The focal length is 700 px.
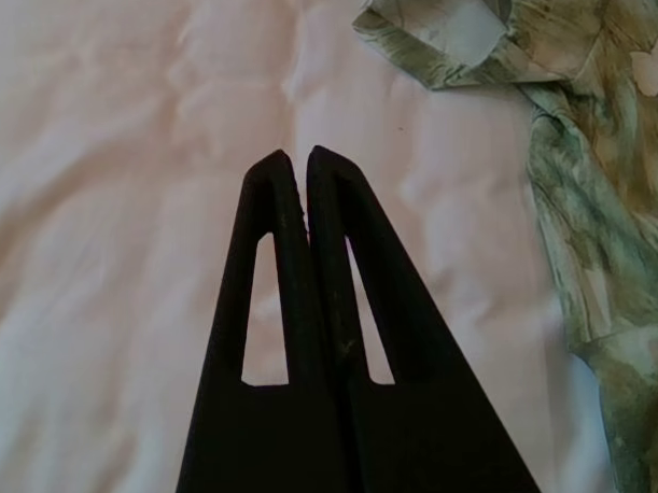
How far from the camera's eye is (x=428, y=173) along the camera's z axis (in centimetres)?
36.4

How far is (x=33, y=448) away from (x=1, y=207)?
0.116 m

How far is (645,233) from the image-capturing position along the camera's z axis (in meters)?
0.337

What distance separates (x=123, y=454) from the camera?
11.23 inches

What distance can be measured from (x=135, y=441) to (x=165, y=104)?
17.4cm

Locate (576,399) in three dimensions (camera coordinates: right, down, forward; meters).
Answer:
(0.104, 0.065, 0.317)

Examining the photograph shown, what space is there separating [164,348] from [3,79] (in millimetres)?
176

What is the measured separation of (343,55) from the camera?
15.61 inches

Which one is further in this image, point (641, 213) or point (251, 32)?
point (251, 32)

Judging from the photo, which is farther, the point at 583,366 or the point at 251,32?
the point at 251,32

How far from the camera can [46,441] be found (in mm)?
282

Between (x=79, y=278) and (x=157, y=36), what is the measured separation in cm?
15.4

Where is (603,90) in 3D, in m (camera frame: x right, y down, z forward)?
(0.144, -0.083, 0.386)

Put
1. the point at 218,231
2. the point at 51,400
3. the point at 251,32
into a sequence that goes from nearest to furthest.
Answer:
the point at 51,400 < the point at 218,231 < the point at 251,32

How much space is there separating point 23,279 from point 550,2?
0.984 feet

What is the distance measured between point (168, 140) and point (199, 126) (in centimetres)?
1.9

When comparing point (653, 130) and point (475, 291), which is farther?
point (653, 130)

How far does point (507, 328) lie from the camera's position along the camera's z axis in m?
0.328

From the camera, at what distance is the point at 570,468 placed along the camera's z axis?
0.302m

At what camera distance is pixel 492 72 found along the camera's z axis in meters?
0.374

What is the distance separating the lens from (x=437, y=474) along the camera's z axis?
78 mm

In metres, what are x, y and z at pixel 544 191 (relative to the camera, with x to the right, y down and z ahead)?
(0.104, -0.028, 0.356)

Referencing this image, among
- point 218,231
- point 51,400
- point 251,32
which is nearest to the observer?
point 51,400
